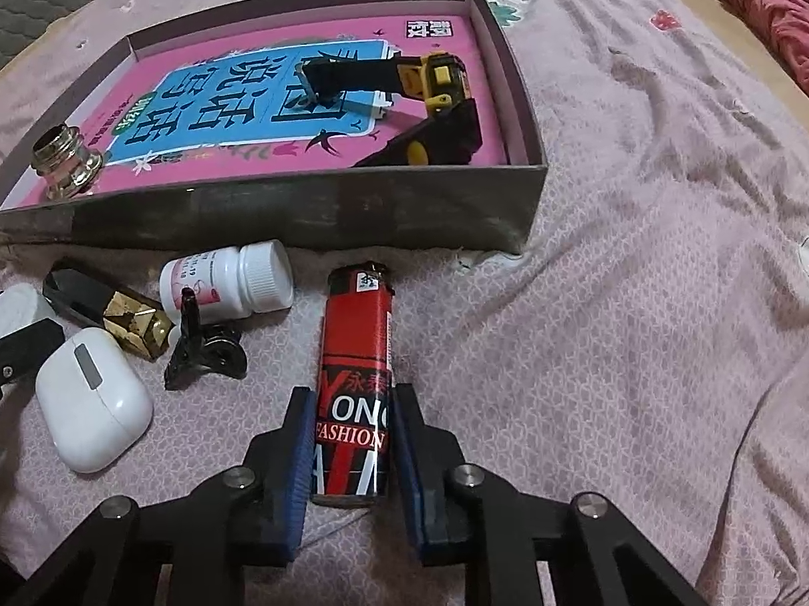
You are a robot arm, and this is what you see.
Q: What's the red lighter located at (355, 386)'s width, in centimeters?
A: 2.1 centimeters
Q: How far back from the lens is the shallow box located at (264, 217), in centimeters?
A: 14.0 centimeters
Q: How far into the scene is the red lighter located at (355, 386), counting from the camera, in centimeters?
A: 11.2 centimeters
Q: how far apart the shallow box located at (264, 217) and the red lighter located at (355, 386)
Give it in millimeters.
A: 68 millimeters
